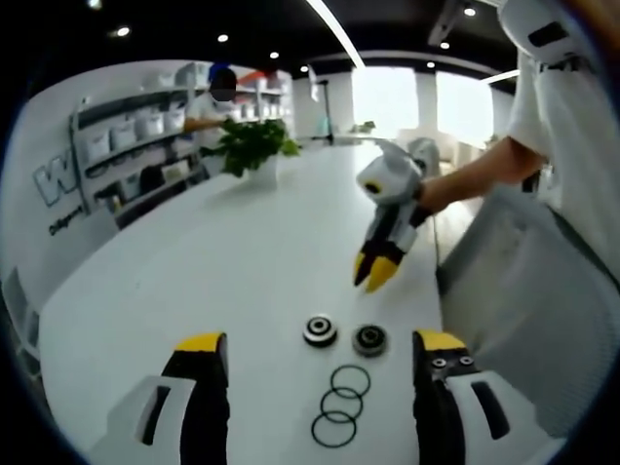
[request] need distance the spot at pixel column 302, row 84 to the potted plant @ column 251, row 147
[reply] 5.04 m
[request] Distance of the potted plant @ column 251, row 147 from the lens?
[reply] 0.72 m
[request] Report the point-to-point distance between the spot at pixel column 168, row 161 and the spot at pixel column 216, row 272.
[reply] 2.77 m
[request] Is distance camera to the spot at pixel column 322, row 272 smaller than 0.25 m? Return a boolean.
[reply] false
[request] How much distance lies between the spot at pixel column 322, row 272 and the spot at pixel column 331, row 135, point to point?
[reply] 2.01 m
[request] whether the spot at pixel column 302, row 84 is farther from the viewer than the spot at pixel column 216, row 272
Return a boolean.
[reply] true
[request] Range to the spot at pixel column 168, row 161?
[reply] 2.24 m
